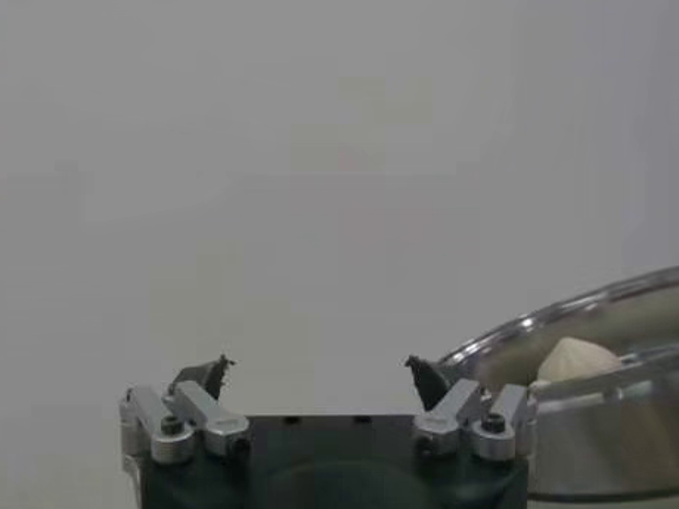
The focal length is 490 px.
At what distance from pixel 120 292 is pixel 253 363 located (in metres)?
0.216

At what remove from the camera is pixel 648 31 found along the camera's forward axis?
741 mm

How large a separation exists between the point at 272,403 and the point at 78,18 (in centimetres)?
62.3

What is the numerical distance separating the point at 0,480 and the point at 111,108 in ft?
1.837

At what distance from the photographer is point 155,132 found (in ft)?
2.225

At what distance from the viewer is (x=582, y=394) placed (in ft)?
0.974

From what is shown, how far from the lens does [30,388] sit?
0.656 meters

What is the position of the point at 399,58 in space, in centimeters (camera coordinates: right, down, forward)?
(8.4, -28.2, 71.0)

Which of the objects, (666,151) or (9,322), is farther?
(666,151)

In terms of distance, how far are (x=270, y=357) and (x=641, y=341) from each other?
43.7cm

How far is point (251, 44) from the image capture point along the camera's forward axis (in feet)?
2.271

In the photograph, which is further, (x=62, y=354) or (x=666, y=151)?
(x=666, y=151)

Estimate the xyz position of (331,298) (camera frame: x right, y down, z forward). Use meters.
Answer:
(-0.014, 0.063, 0.691)

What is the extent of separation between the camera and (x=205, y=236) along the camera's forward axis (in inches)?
26.82

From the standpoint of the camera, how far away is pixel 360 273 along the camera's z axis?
0.694 metres

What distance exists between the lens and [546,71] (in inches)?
28.88

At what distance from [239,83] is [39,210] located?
34.4cm

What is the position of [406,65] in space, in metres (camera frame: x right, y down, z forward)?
(0.095, -0.272, 0.711)

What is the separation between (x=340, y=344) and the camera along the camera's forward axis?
69.1 cm

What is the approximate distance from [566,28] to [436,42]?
192 millimetres
